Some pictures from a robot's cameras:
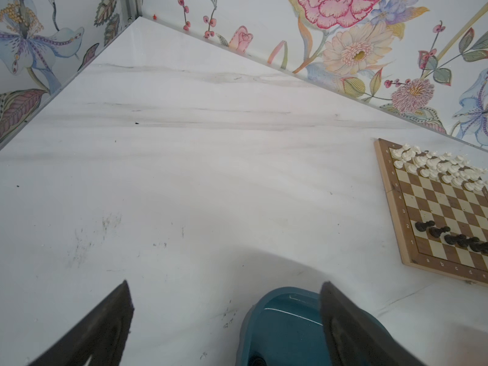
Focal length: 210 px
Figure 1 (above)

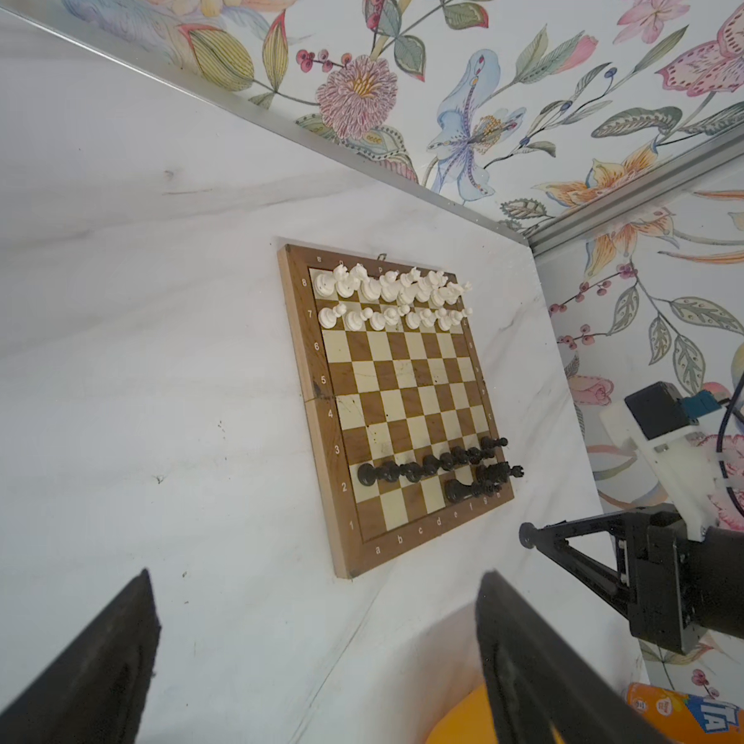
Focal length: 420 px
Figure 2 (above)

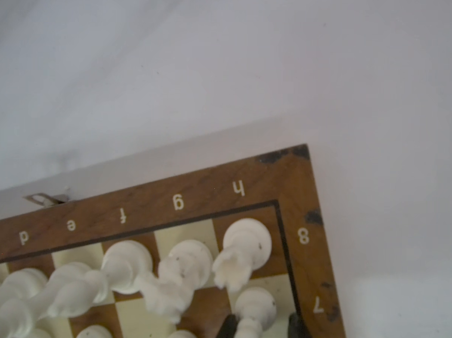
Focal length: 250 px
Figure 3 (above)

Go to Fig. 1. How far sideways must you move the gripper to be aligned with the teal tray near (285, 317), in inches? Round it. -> 3in right
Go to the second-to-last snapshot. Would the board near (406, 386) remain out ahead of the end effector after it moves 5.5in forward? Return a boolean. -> true
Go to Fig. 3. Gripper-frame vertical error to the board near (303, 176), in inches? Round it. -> 2in up
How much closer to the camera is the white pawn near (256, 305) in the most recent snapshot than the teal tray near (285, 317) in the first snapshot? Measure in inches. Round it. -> 6in
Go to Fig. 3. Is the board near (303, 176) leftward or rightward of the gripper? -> right
